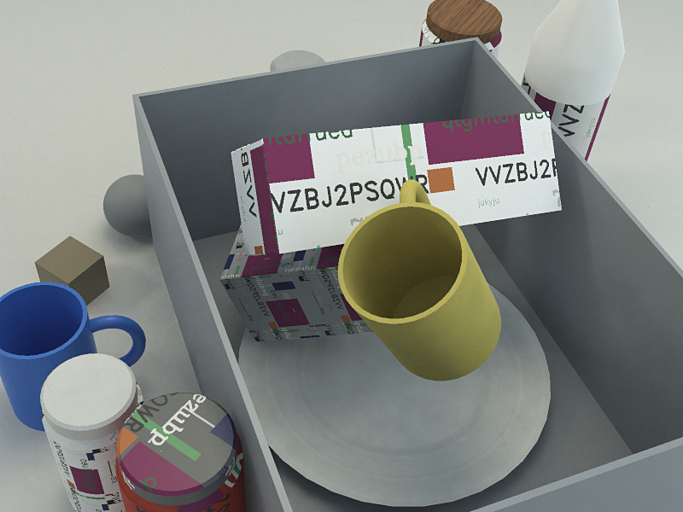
the ball at <128, 206> or the mug at <412, 279> in front	the mug
the box at <372, 171> or the cube at <74, 269> in front	the box
point <104, 437> or point <644, 81> in front	point <104, 437>
point <46, 463> or point <669, 247> in front	point <46, 463>
